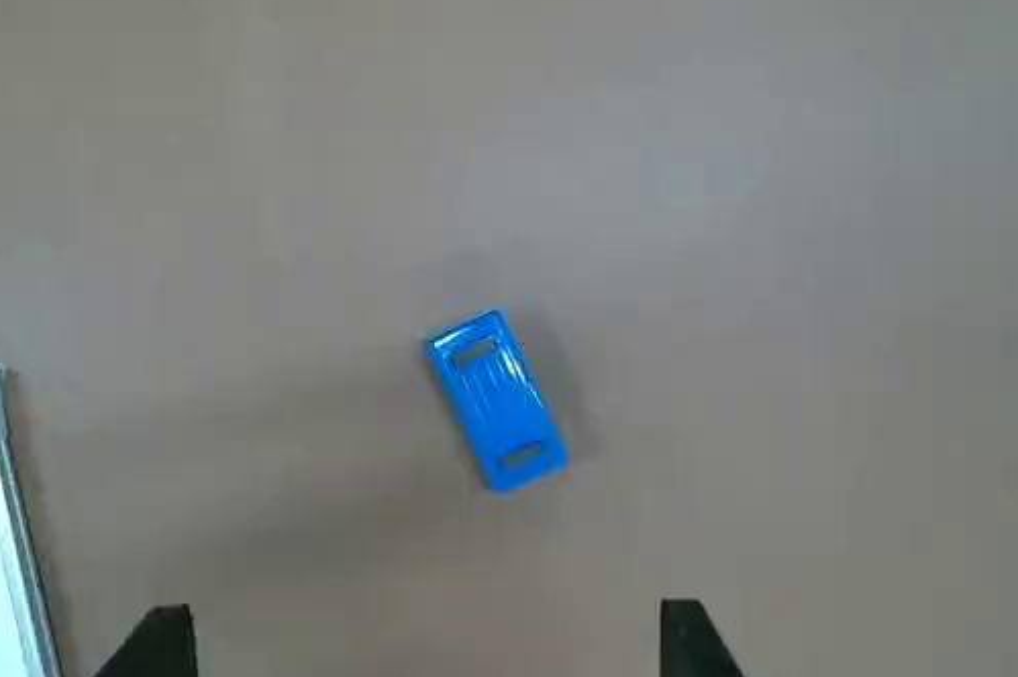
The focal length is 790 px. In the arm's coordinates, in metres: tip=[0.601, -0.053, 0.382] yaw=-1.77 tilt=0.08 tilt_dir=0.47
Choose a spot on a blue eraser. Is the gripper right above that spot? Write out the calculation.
Blue eraser: pixel (478, 357)
Going straight down, the gripper lands at: (492, 387)
Offset right in the picture ≈ -0.009 m
Offset up in the picture ≈ 0.019 m
Picture right, in the arm's axes = (cos(yaw), sin(yaw)) = (cos(-1.77), sin(-1.77)) = (-0.198, -0.980)
Picture up, in the arm's axes = (-sin(yaw), cos(yaw)) = (0.980, -0.198)
Move = offset right × picture right + offset up × picture up = -0.009 × (-0.198, -0.980) + 0.019 × (0.980, -0.198) = (0.020, 0.005) m
Goal = tip + move = (0.601, -0.053) + (0.020, 0.005) = (0.621, -0.048) m
Distance to move = √(0.020² + 0.005²) = 0.021 m
Lined up (within 0.02 m)? 0.021 ≥ 0.02, so no
